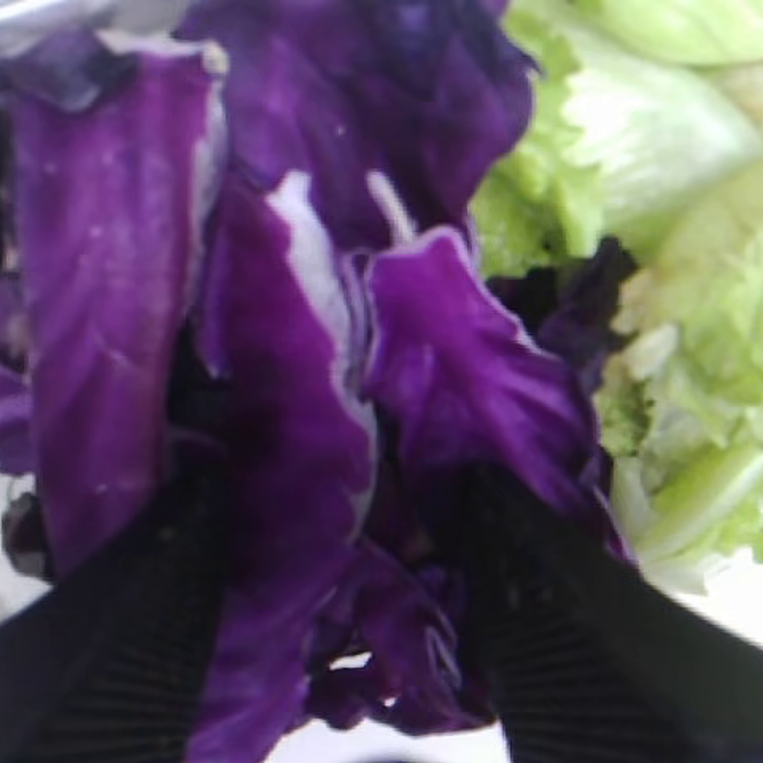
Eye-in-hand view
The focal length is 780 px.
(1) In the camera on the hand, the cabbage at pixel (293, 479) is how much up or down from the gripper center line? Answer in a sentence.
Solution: Go 11 millimetres up.
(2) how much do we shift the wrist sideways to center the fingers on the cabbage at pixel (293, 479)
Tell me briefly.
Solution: Approximately 8 millimetres to the left.
